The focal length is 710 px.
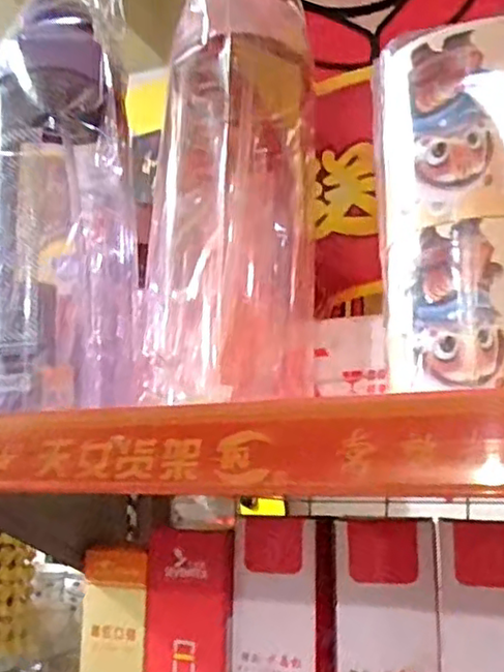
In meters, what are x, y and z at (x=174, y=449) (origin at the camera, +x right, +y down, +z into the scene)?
(-0.033, 0.049, 0.303)

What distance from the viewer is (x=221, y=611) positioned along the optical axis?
20.89 inches

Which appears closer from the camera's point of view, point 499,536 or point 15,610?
point 499,536

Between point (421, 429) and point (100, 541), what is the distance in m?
0.460

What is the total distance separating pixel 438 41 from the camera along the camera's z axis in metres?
0.312

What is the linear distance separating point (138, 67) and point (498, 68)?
288 mm

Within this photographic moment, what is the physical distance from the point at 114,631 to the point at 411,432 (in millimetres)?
414

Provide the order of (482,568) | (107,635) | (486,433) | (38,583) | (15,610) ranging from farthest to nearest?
(38,583)
(15,610)
(107,635)
(482,568)
(486,433)

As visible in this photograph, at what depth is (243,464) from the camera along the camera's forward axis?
0.287 meters

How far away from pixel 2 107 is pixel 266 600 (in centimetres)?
39.0

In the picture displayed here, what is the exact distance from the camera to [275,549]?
1.714ft

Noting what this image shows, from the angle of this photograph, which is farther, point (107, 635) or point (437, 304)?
point (107, 635)

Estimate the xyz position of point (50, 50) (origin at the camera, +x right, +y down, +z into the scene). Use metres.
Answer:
(-0.136, -0.192, 0.490)

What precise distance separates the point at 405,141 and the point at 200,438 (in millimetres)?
163

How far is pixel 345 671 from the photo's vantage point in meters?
0.473

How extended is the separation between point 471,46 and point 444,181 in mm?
59

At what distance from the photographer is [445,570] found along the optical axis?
1.539 feet

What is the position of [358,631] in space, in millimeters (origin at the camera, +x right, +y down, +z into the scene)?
(74, 203, 477)

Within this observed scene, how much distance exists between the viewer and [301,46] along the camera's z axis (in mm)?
454

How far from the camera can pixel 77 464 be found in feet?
1.081

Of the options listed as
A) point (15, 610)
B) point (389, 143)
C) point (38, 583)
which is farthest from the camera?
point (38, 583)

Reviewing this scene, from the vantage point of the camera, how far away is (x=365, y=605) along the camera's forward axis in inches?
18.87

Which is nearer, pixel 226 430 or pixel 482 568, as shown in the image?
pixel 226 430
